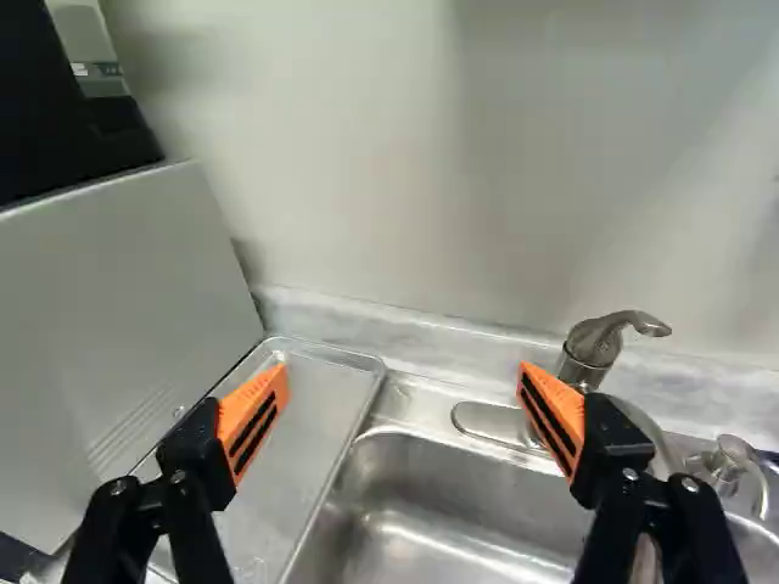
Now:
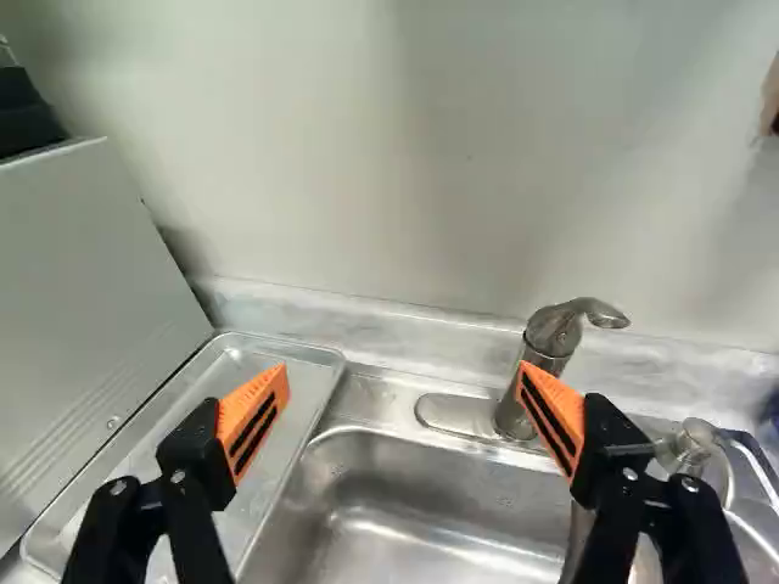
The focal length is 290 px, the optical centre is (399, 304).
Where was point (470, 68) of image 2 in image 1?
[522, 110]
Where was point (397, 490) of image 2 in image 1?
[430, 496]
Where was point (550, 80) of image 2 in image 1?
[594, 121]
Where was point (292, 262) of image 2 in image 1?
[342, 273]
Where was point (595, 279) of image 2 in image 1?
[631, 298]
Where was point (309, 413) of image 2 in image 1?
[352, 415]
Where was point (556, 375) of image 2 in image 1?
[596, 385]
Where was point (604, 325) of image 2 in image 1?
[647, 333]
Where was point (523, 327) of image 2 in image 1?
[563, 339]
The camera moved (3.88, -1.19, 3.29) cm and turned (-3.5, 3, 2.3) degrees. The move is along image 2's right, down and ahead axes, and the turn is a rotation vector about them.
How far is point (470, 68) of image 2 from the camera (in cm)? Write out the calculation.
In image 1: (522, 110)
Lens distortion: small
Without the rotation = (522, 110) rotated by (3.5, -3, -2.3) degrees = (501, 83)
Parallax in x = 501 - 470 = 31 px
Pixels from centre = 501 - 399 = 102 px
Depth = (focal length * move right - pixels from centre * move ahead) / parallax = (290 * 3.88 - 102 * 3.29) / 31 = (1125.2 - 335.58) / 31 = 789.62 / 31 = 25.5 cm
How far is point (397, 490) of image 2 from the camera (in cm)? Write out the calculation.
In image 1: (430, 496)
Lens distortion: small
Without the rotation = (430, 496) rotated by (3.5, -3, -2.3) degrees = (421, 470)
Parallax in x = 421 - 397 = 24 px
Pixels from centre = 421 - 399 = 22 px
Depth = (focal length * move right - pixels from centre * move ahead) / parallax = (290 * 3.88 - 22 * 3.29) / 24 = (1125.2 - 72.38) / 24 = 1052.82 / 24 = 43.9 cm
